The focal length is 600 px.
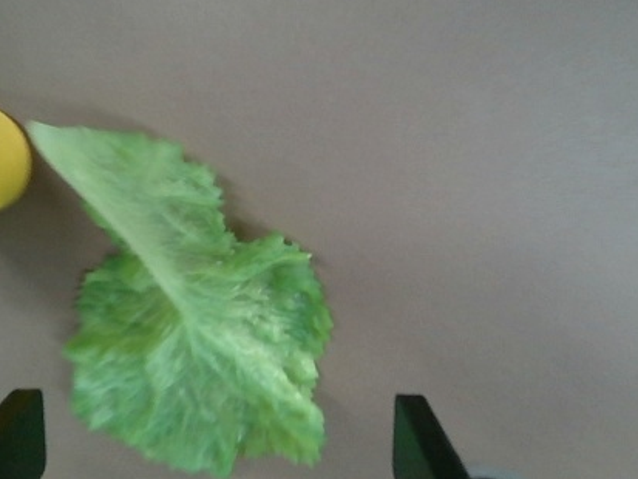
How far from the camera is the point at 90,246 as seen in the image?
250 mm

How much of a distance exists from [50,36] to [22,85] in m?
0.024

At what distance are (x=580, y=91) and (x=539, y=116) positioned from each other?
0.69 inches

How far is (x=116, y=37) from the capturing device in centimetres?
22.6

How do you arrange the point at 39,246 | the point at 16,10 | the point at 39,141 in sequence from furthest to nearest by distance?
the point at 39,246
the point at 16,10
the point at 39,141

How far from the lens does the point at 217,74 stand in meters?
0.232

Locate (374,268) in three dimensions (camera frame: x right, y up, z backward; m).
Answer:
(0.023, -0.012, -0.257)

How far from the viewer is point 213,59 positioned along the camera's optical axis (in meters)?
0.230

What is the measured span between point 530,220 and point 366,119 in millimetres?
79

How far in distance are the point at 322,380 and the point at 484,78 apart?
14.5 centimetres

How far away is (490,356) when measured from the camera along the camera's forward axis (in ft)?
0.886

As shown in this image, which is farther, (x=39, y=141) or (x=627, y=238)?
(x=627, y=238)

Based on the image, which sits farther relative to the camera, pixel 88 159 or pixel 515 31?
pixel 515 31

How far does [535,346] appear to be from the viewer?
26.9cm

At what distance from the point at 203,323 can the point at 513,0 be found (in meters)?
0.174

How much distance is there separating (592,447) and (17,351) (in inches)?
10.26

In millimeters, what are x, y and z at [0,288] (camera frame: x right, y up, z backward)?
(-141, -22, -254)

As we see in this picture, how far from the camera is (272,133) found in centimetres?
23.9

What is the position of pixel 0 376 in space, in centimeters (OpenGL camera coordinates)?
(-14.6, -6.3, -26.6)

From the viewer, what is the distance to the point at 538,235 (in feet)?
0.837

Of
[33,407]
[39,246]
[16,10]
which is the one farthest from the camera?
[39,246]

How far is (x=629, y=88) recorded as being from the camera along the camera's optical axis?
0.786 feet

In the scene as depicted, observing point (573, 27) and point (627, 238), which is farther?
point (627, 238)
